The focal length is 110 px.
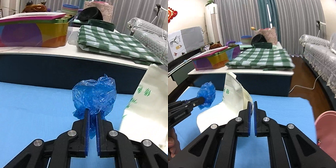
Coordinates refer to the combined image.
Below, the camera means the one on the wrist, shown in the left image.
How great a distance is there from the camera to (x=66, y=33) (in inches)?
10.57

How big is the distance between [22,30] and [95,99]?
25.6cm

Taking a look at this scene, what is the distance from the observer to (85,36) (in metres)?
0.29

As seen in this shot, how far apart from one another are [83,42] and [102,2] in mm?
632

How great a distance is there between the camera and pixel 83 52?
10.37 inches

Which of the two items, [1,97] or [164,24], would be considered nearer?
[1,97]

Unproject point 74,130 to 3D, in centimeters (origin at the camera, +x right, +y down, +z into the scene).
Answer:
(-0.8, 3.4, 7.5)

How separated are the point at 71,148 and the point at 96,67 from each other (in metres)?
0.22

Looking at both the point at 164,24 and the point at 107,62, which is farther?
the point at 164,24

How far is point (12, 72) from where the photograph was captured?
0.861ft

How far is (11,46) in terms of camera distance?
0.25 m

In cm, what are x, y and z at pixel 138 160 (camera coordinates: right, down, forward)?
(3.6, 5.2, 5.5)

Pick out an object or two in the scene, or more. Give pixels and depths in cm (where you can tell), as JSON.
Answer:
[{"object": "green checked cloth", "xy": [110, 43]}, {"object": "bag", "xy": [151, 103], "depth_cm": 13.7}, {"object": "colourful box", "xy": [30, 32], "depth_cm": 23.2}, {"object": "blue mat", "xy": [12, 111], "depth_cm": 21.4}, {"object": "crumpled blue plastic wad", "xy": [94, 94], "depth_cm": 11.5}]

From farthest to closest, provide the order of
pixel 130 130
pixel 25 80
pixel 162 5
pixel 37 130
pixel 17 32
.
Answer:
1. pixel 162 5
2. pixel 25 80
3. pixel 17 32
4. pixel 37 130
5. pixel 130 130

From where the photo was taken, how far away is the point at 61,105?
0.25 metres

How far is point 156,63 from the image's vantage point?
26.9 cm

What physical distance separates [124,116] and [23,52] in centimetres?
25.8

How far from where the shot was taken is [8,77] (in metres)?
0.27
